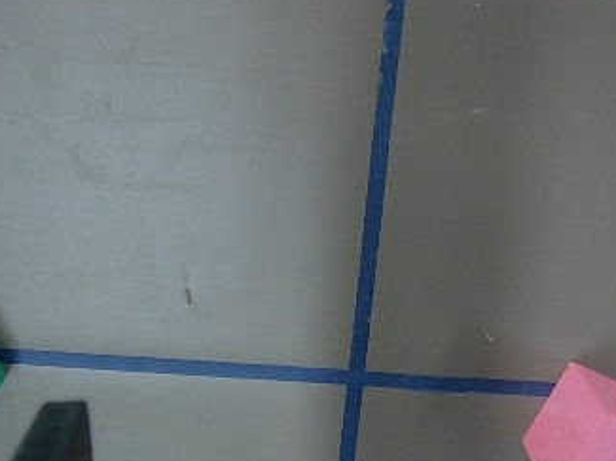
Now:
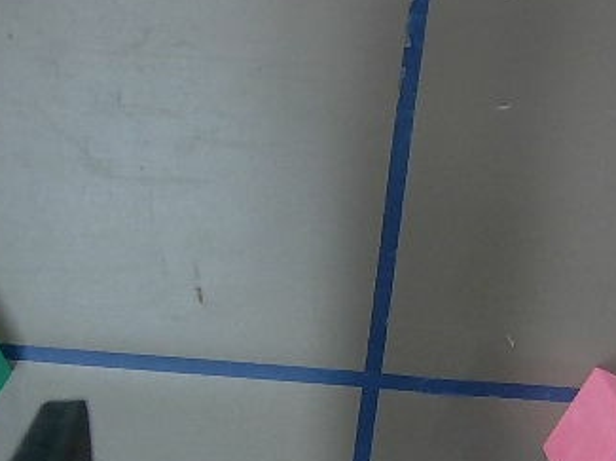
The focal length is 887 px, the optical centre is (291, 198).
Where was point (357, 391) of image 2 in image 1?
[342, 389]
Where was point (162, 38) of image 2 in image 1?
[149, 48]
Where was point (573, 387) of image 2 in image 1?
[549, 382]
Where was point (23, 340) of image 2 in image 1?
[17, 344]
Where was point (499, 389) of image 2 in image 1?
[479, 384]
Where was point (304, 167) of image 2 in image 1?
[287, 171]
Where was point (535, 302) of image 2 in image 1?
[512, 299]
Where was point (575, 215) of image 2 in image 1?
[548, 213]
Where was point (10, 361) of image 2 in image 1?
[4, 364]
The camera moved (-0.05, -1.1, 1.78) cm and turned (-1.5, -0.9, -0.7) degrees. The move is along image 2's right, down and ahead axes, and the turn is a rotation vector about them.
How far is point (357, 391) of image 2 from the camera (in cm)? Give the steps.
Match in image 1: (342, 389)
Lens distortion: small
Corrected for the turn = (342, 389) rotated by (1.5, 0.9, 0.7) degrees = (353, 366)
Shift in y = 366 - 391 = -25 px
Pixels from centre = 366 - 198 = 168 px
Depth = (focal length * move down - pixels from centre * move ahead) / shift = (887 * (-1.1) - 168 * 1.78) / (-25) = (-975.7 - 299.04) / (-25) = -1274.74 / (-25) = 51.0 cm
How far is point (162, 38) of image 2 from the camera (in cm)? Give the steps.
Match in image 1: (149, 48)
Lens distortion: small
Corrected for the turn = (149, 48) rotated by (1.5, 0.9, 0.7) degrees = (165, 23)
Shift in y = 23 - 38 = -15 px
Pixels from centre = 23 - 198 = -175 px
Depth = (focal length * move down - pixels from centre * move ahead) / shift = (887 * (-1.1) - (-175) * 1.78) / (-15) = (-975.7 - (-311.5)) / (-15) = -664.2 / (-15) = 44.3 cm
